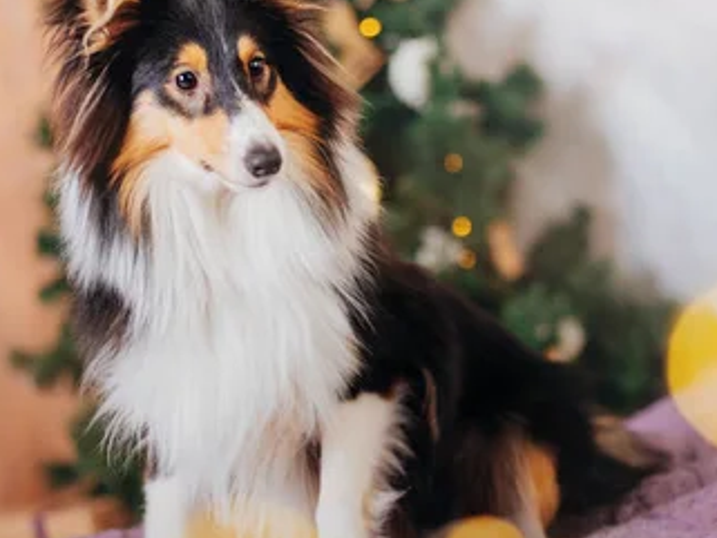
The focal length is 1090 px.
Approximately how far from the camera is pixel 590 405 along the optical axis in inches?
81.8

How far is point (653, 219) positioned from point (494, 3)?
0.82 m

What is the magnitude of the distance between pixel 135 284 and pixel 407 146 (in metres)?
1.43

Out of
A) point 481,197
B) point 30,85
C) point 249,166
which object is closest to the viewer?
point 249,166

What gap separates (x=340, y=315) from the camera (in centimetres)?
155

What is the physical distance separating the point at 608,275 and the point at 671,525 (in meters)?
1.39

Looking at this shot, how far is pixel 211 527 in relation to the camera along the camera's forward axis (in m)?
1.69

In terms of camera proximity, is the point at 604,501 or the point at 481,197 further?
the point at 481,197

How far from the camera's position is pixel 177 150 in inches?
59.9

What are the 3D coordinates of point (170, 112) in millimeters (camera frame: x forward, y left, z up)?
(1524, 262, 218)

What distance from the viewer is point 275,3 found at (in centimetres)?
163

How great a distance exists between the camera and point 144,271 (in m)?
1.53

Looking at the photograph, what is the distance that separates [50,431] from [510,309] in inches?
75.4

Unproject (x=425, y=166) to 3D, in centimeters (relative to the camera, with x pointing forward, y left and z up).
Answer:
(282, -17, 27)

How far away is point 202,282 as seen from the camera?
1.53 m

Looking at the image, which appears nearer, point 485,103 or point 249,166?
point 249,166

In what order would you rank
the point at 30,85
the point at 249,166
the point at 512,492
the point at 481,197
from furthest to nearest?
the point at 30,85 > the point at 481,197 > the point at 512,492 > the point at 249,166

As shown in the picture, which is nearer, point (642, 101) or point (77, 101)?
point (77, 101)

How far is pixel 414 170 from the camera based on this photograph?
2844mm

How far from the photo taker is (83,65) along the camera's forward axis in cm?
156

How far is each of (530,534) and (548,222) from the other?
1.53 metres

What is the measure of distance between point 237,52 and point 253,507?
68cm

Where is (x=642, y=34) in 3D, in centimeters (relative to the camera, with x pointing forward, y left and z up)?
(298, -77, 64)
